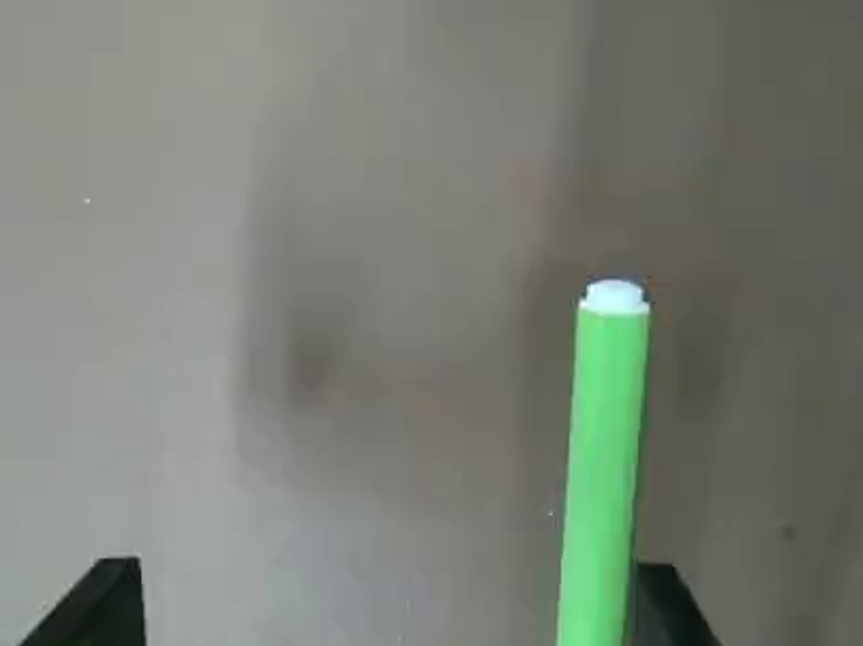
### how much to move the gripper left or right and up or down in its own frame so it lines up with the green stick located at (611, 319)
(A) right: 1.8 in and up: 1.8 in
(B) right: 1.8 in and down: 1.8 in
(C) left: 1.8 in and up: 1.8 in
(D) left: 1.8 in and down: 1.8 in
A

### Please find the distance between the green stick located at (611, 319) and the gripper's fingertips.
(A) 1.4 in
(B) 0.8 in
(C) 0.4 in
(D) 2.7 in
D

